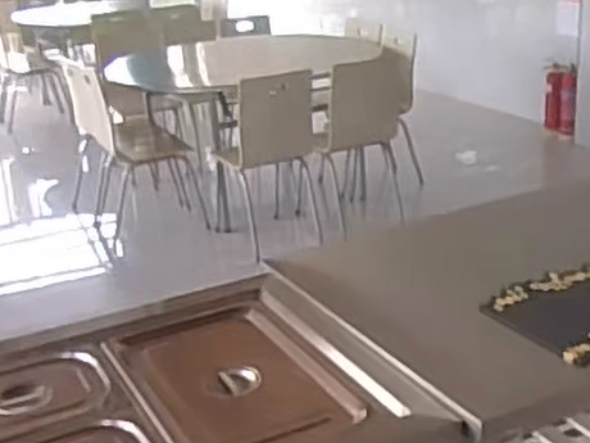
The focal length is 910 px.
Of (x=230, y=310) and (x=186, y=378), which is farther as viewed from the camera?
(x=230, y=310)

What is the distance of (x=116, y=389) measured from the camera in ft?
5.159

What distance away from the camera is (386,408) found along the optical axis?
1.449 meters

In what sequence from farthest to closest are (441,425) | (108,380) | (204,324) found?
(204,324) → (108,380) → (441,425)

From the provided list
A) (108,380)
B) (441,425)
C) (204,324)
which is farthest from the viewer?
(204,324)

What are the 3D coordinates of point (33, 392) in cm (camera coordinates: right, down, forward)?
(-45.0, 29.4, 156.1)

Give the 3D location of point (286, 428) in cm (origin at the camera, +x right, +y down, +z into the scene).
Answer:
(-1.4, 34.1, 149.2)

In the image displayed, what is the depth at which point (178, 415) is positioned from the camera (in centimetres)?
152.4

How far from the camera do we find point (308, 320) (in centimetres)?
174.8

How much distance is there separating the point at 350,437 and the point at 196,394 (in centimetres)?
28.6

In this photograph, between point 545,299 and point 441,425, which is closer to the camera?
point 441,425

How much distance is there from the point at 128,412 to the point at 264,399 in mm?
232

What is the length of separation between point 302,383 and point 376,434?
172 millimetres

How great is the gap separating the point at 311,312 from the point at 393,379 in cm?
33.0

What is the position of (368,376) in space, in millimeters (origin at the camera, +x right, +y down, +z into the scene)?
(125, 263, 1529)

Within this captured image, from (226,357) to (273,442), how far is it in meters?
0.228

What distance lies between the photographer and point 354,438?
1469 mm

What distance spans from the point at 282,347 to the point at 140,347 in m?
0.278

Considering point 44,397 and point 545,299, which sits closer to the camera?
point 44,397

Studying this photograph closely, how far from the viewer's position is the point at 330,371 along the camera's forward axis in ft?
5.163

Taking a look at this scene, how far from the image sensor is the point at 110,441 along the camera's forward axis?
1.412 m

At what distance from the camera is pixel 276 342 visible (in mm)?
1685

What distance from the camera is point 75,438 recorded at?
1419 millimetres
